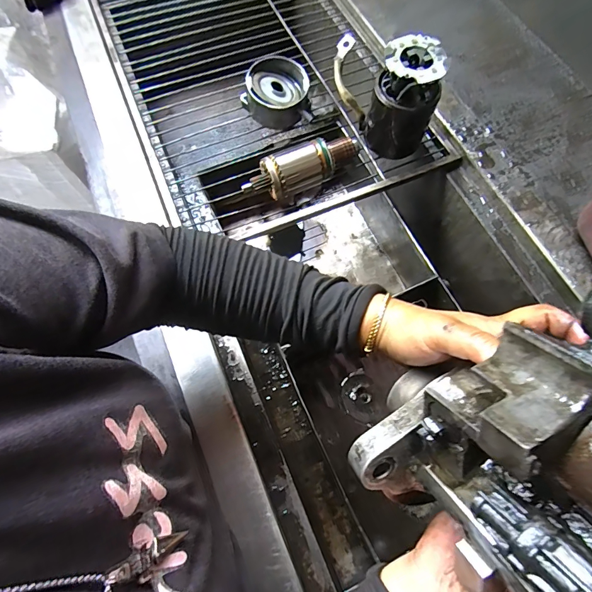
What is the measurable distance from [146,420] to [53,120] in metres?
0.904

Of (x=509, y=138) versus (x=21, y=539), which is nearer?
(x=21, y=539)

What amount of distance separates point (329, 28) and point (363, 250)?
409 millimetres

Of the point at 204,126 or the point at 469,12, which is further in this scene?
the point at 469,12

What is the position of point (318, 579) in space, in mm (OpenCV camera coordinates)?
(23, 288, 376)

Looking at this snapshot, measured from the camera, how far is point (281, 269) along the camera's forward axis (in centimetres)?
29.8

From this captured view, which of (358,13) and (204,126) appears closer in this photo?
(204,126)

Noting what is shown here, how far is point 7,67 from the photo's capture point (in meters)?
0.828

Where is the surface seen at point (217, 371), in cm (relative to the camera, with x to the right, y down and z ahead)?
(-9.0, 8.7, 42.7)

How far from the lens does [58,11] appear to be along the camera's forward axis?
0.655m

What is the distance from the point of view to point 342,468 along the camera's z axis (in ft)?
1.878

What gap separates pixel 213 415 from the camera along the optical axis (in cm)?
40.9

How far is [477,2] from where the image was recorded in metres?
0.656

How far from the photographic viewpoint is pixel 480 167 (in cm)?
53.4

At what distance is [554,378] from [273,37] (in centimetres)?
72.6

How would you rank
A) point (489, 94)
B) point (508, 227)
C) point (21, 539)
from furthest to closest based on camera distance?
point (489, 94) > point (508, 227) > point (21, 539)

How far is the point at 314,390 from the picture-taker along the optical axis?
1.991 ft

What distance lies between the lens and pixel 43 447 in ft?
0.512

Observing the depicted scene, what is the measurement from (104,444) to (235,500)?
0.773 ft

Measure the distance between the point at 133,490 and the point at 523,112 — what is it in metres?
0.684

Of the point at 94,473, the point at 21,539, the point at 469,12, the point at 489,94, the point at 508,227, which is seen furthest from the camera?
the point at 469,12

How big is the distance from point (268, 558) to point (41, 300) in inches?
12.60

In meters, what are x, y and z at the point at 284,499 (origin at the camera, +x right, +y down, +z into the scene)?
(-0.013, 0.222, 0.403)
